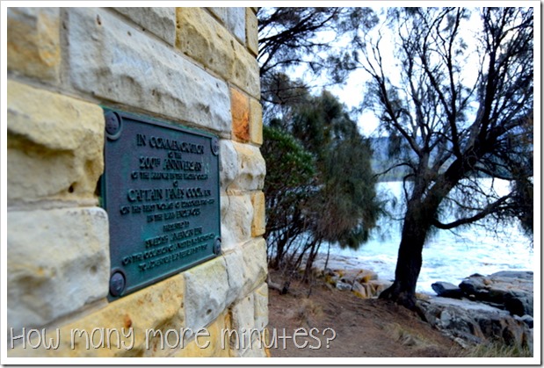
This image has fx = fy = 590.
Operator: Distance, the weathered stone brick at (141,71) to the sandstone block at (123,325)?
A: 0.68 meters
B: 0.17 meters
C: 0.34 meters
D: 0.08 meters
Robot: A: 0.68 meters
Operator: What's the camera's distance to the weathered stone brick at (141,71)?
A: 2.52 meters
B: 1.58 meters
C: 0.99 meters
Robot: B: 1.58 meters
